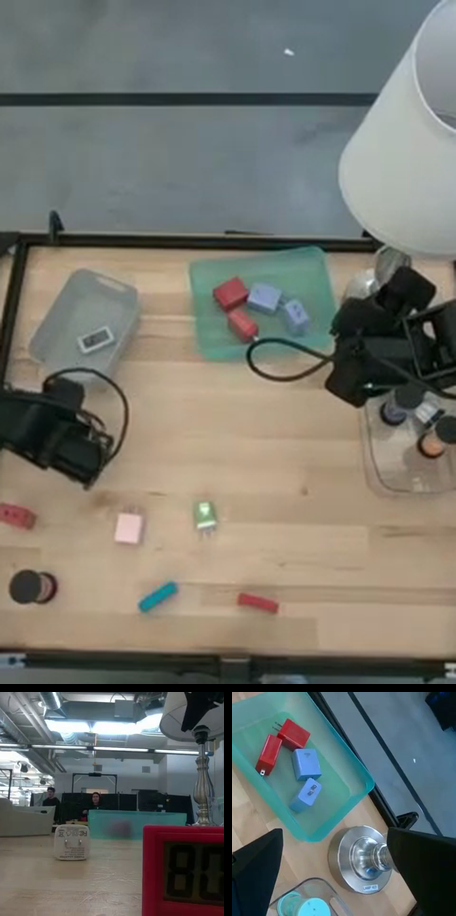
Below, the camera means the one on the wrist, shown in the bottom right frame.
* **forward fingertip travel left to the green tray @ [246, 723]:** 304 mm.
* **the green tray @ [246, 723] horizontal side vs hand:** Left.
